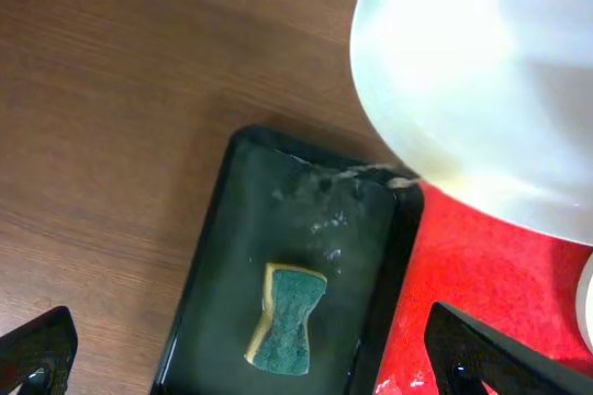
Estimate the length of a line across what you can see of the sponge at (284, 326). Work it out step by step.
Physical span ≈ 9.5 cm
Opposite edges: (274, 373), (299, 266)
Apparent span = √((299 - 274)² + (373 - 266)²) = 110 px
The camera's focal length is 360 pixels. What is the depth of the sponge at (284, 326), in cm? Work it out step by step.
Depth = focal length × physical span / apparent span = 360 × 9.5 / 110 = 31.1 cm
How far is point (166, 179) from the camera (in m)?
0.341
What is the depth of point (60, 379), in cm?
8.8
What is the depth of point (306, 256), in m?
0.348
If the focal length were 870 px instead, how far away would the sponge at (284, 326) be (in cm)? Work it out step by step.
Depth = focal length × physical span / apparent span = 870 × 9.5 / 110 = 75.1 cm
